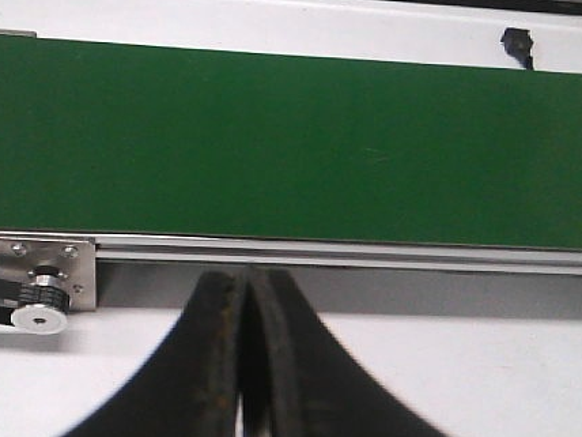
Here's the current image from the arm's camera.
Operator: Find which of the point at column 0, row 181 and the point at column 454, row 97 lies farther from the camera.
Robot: The more distant is the point at column 454, row 97.
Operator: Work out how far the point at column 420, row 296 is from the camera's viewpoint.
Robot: Around 16.6 inches.
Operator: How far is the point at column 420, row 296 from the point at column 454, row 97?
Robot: Around 5.1 inches, point to point.
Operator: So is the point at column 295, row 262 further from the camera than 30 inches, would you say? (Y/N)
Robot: N
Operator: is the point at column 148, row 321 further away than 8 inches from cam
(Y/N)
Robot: Y
